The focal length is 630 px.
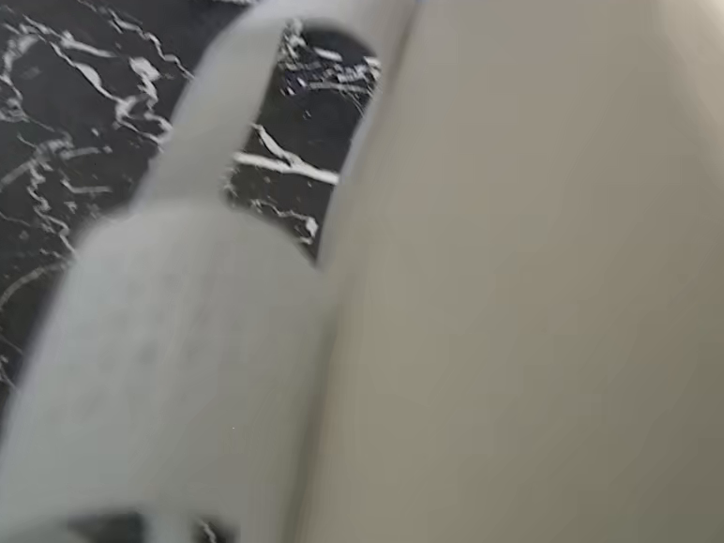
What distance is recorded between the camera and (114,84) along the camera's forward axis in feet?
1.336

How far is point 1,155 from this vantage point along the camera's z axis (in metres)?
0.368

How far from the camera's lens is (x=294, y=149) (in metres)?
0.394

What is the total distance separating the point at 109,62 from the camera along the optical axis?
16.45 inches

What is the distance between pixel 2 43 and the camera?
1.361 ft
